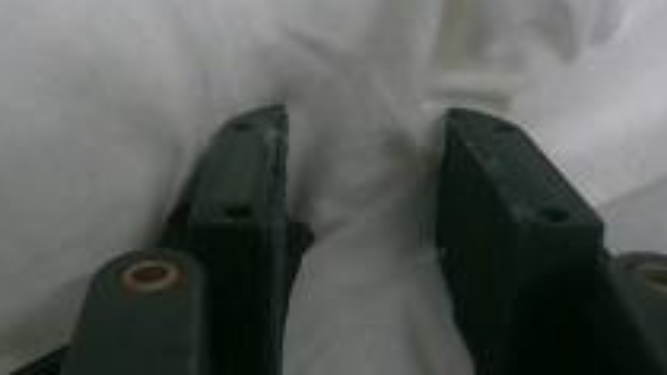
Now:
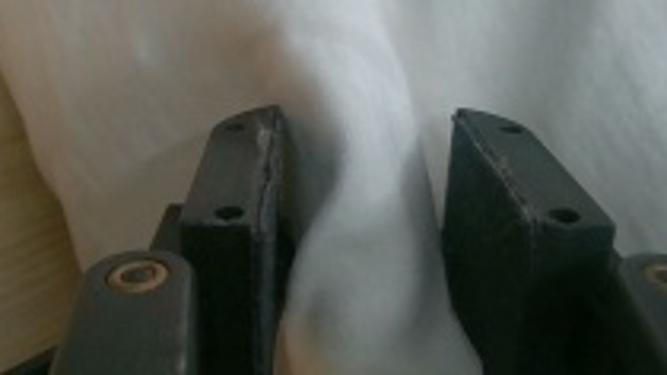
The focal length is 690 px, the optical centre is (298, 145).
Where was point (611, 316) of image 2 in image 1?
on the gripper
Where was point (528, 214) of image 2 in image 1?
on the gripper
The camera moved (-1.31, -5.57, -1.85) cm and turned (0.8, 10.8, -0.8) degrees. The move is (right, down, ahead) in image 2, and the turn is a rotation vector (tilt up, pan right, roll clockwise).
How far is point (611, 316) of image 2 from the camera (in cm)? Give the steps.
Same point in image 1: it moves with the camera, so can't triangulate
Estimated depth: about 7.0 cm
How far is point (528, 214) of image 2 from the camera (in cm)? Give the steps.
Same point in image 1: it moves with the camera, so can't triangulate
Estimated depth: about 7.6 cm
